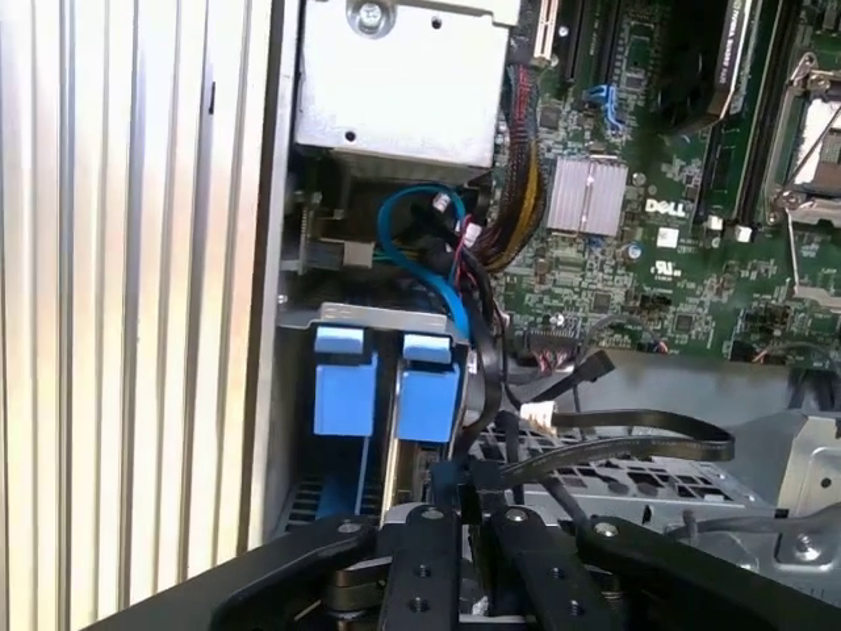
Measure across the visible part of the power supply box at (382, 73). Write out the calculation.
Real size ≈ 6.2 cm
Opposite edges: (299, 65), (501, 85)
Size in pixels = sqrt((501 - 299)^2 + (85 - 65)^2) = 203 px
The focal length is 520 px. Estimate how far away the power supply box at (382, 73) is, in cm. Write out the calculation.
Distance = focal length * real size / size in pixels = 520 * 6.2 / 203 = 15.9 cm
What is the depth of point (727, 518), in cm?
24.2
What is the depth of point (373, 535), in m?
0.11
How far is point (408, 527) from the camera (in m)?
0.11
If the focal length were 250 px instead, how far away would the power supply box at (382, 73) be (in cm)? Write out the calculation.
Distance = focal length * real size / size in pixels = 250 * 6.2 / 203 = 7.6 cm
